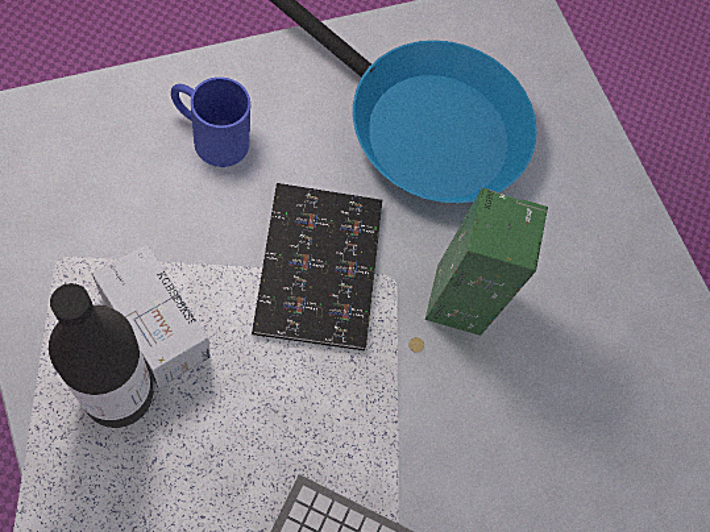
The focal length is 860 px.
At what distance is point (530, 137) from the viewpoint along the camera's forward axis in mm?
1108

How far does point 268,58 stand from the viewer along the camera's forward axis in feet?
3.769

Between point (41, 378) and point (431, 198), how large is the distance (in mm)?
493

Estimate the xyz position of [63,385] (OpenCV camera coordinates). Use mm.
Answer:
(-319, 131, 952)

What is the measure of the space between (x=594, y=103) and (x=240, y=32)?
115.1 centimetres

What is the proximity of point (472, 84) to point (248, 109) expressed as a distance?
33.1cm

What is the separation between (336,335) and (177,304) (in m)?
0.189

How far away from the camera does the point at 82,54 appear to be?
2.023m

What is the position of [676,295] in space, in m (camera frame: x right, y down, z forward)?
(0.410, 0.038, 1.093)

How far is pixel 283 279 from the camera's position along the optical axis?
1.017 meters

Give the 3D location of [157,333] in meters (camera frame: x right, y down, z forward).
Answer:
(-0.207, 0.071, 0.908)

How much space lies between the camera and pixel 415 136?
3.700 feet

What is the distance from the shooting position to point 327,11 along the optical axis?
85.07 inches

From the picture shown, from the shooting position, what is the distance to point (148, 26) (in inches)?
81.70

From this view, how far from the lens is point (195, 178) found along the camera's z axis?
42.08 inches

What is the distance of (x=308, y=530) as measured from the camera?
0.910 m
